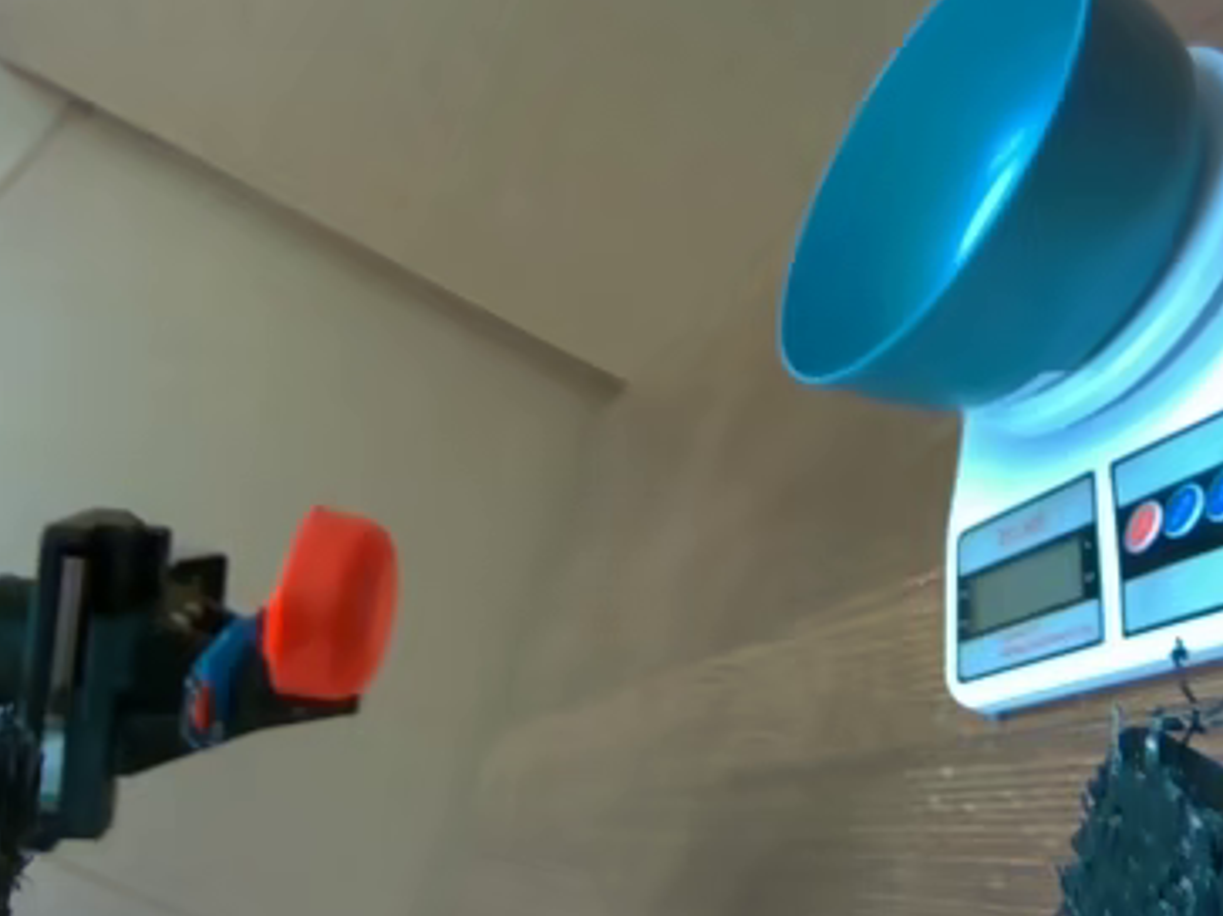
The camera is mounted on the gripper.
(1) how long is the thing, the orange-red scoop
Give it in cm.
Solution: 5.9 cm.
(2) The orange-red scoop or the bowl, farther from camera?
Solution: The orange-red scoop.
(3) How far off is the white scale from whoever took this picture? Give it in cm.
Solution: 30.3 cm.
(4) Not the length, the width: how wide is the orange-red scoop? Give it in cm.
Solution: 3.9 cm.
